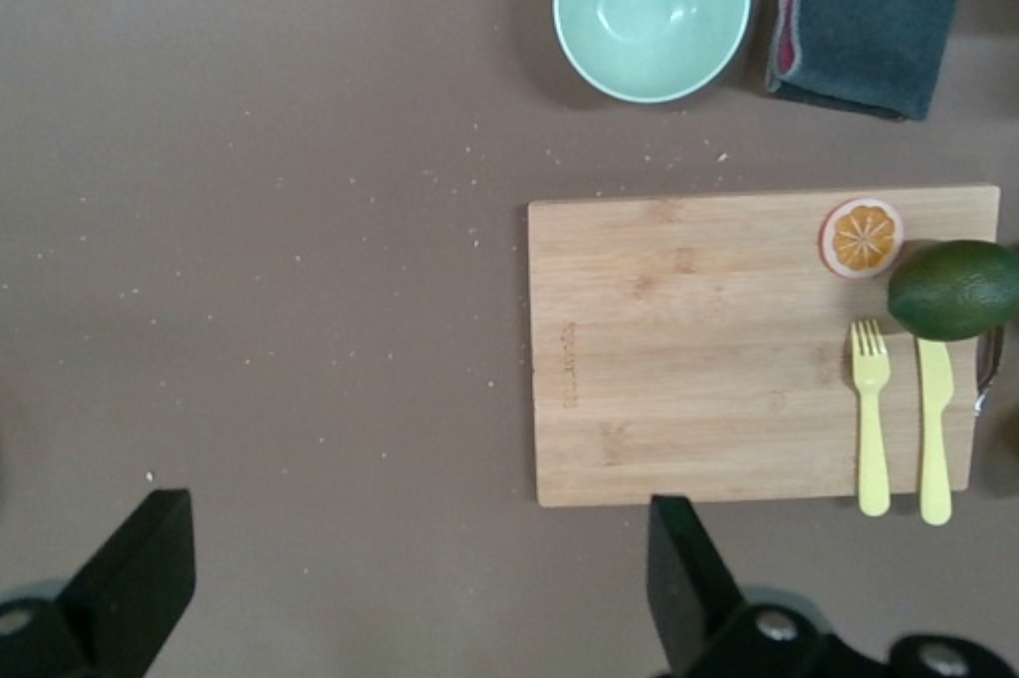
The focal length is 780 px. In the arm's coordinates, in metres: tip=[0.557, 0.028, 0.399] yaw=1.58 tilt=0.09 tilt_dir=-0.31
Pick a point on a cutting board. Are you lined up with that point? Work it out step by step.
Cutting board: at (689, 317)
Spot straight below the gripper: (475, 201)
Error right in the image ≈ 0.154 m
Error up in the image ≈ -0.083 m
Image right, in the arm's axes = (cos(yaw), sin(yaw)) = (cos(1.58), sin(1.58)) = (-0.009, 1.000)
Image up, in the arm's axes = (-sin(yaw), cos(yaw)) = (-1.000, -0.009)
Move = error right × image right + error up × image up = 0.154 × (-0.009, 1.000) + (-0.083) × (-1.000, -0.009) = (0.082, 0.155) m
Goal = tip + move = (0.557, 0.028) + (0.082, 0.155) = (0.639, 0.183) m
Distance to move = √(0.082² + 0.155²) = 0.175 m
Lined up (within 0.02 m)? 0.175 ≥ 0.02, so no
